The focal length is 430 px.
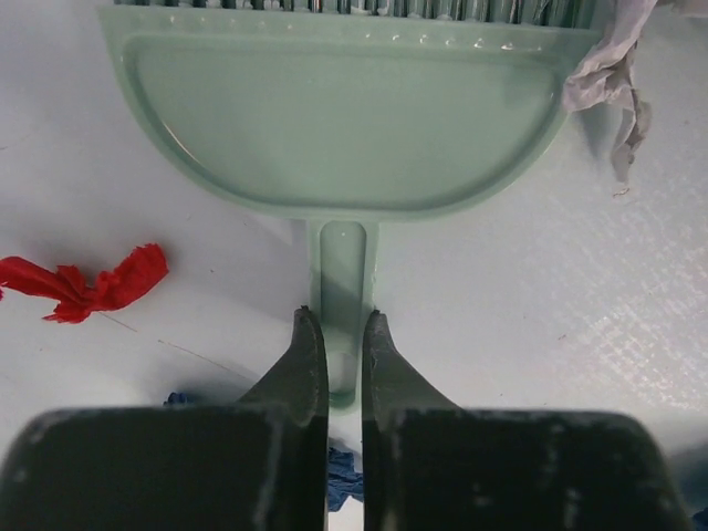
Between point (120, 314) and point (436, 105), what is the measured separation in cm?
12.3

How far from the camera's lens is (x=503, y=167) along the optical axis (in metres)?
0.120

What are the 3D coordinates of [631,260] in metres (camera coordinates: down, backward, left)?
(-0.003, -0.139, -0.088)

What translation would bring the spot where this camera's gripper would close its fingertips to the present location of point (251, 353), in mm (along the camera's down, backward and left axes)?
(13, -6, 36)

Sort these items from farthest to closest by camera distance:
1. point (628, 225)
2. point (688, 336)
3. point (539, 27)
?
point (688, 336) → point (628, 225) → point (539, 27)

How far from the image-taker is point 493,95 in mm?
111

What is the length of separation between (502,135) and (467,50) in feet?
0.078

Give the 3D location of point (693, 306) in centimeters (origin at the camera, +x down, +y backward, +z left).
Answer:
(1.3, -14.7, -11.5)

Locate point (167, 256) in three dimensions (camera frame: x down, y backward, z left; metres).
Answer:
(-0.004, -0.138, 0.061)

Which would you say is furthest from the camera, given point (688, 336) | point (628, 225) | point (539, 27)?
point (688, 336)

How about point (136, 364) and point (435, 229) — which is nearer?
point (435, 229)

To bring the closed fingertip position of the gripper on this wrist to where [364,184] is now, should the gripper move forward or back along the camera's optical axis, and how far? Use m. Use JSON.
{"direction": "back", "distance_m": 0.027}

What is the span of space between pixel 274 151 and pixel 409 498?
4.08 inches

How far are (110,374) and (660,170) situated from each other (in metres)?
0.197

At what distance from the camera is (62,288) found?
135 millimetres

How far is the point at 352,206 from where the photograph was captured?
126 millimetres

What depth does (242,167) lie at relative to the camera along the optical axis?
0.120 metres

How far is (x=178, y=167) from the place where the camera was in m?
0.118

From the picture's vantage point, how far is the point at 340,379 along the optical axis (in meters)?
0.090

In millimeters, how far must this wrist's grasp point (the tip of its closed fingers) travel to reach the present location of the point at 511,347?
58

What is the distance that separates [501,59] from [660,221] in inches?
2.90

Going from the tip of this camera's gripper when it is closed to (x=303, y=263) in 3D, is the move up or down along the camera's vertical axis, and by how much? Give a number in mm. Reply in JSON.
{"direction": "up", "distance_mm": 19}

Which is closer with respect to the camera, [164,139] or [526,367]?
[164,139]

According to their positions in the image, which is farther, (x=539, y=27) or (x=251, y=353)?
(x=251, y=353)

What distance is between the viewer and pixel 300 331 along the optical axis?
12.4 centimetres

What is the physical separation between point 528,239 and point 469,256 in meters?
0.019

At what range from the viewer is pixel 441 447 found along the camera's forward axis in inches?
1.28
